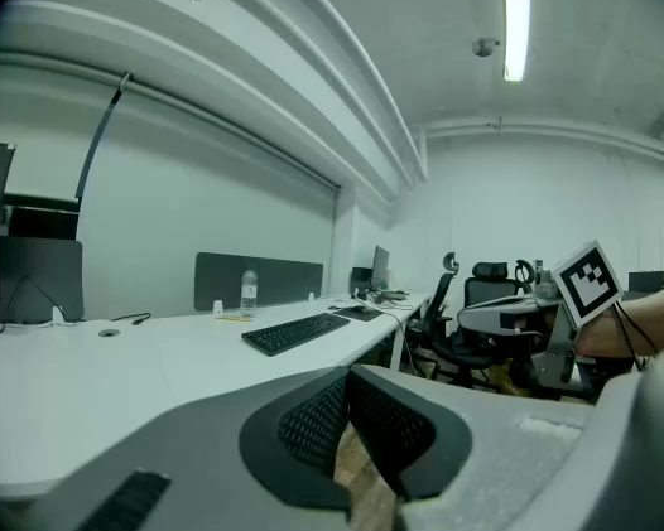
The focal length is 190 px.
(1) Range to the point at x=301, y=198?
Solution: 145.9 cm
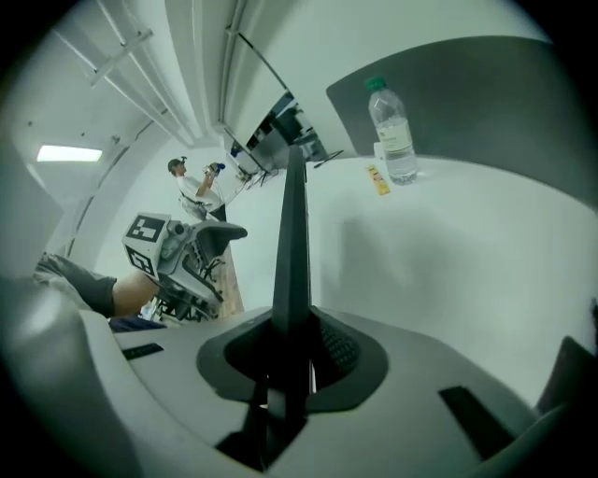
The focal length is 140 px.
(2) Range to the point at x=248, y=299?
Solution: 33.5 cm
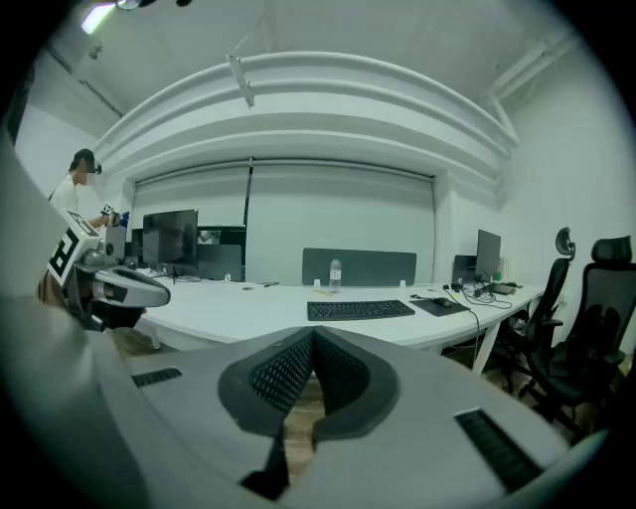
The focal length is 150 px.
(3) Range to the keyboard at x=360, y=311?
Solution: 55.7 cm
